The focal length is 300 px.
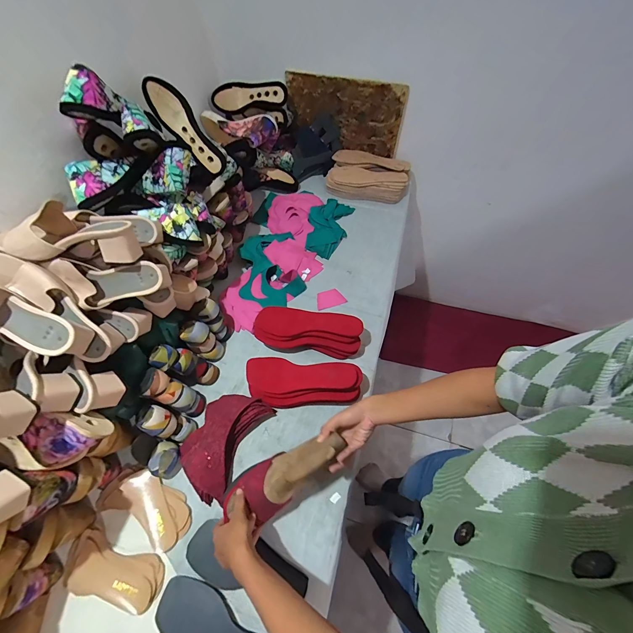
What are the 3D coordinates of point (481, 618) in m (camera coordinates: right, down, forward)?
(0.112, 0.205, 0.201)

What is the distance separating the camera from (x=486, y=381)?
0.43 m

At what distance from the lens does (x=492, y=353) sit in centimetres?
157.2

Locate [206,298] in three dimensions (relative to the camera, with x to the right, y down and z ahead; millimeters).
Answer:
(-259, -42, 694)

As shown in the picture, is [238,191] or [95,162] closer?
[95,162]

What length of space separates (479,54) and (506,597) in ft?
2.12

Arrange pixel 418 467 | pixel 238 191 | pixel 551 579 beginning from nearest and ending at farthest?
pixel 551 579, pixel 418 467, pixel 238 191

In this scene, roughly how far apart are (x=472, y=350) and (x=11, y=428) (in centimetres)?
174.8

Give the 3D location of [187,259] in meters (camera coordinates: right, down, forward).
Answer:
(-0.290, -0.127, 0.666)

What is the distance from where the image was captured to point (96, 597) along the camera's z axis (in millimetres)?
499

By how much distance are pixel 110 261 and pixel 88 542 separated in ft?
1.68

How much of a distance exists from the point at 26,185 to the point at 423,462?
921 millimetres

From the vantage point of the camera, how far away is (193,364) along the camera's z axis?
644 mm

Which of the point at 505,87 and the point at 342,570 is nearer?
the point at 505,87

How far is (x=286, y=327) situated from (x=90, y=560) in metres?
0.55

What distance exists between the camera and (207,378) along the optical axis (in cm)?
67.6

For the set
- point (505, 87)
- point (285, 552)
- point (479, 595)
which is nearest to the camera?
point (479, 595)

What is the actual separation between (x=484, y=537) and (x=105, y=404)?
21.57 inches

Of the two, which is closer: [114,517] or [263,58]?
[114,517]

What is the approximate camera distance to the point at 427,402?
0.48 metres

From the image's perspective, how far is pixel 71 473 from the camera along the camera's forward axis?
49.7 centimetres

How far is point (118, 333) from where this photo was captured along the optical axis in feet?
1.82

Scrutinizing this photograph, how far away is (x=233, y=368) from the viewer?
714 mm
